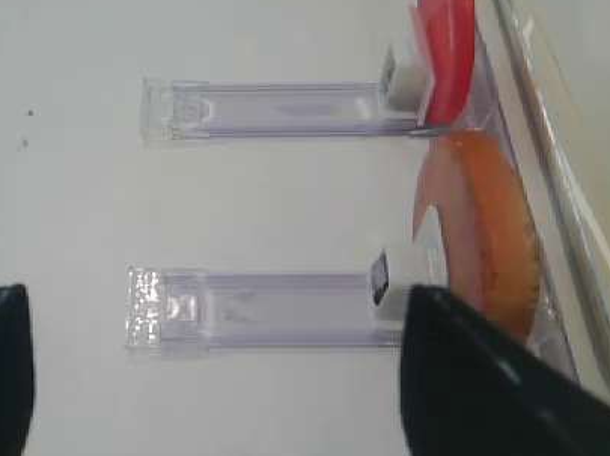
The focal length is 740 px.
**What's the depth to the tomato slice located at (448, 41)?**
Around 31.6 centimeters

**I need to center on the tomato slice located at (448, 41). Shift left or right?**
Right

